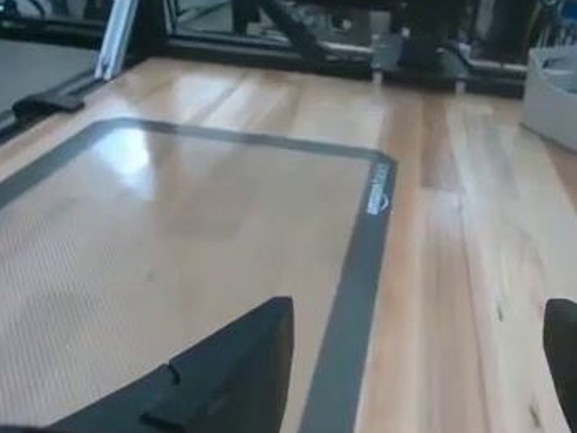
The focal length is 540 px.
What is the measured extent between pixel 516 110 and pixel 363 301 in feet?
1.419

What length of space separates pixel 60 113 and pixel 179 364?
561 mm

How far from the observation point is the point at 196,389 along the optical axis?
0.069m

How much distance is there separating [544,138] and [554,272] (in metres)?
0.265

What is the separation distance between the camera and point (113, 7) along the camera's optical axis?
71.0cm

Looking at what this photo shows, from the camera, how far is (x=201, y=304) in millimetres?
326

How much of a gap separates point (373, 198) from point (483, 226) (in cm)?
9.1

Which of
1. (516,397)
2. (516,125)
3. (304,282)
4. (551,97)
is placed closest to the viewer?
(516,397)

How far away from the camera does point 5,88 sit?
0.630 meters

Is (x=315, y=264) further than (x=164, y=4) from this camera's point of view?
No

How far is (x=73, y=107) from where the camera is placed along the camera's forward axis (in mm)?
584

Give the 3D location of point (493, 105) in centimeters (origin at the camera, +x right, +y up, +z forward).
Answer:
(26.0, 14.1, 65.4)

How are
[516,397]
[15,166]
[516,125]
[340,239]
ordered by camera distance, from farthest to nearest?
[516,125] → [15,166] → [340,239] → [516,397]

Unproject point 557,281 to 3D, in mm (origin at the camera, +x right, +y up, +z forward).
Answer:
(184, -44, 345)

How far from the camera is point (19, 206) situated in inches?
16.53

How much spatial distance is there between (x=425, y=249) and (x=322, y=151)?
0.176m

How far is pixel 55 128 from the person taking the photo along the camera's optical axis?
547 mm

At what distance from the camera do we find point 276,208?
42.2 centimetres

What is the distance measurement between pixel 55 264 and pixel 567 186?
0.420 m

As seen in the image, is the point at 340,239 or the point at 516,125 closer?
the point at 340,239

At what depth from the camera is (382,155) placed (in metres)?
0.512

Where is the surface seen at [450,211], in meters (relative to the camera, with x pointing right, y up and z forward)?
(0.132, 0.004, 0.424)

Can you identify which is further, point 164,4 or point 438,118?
point 164,4
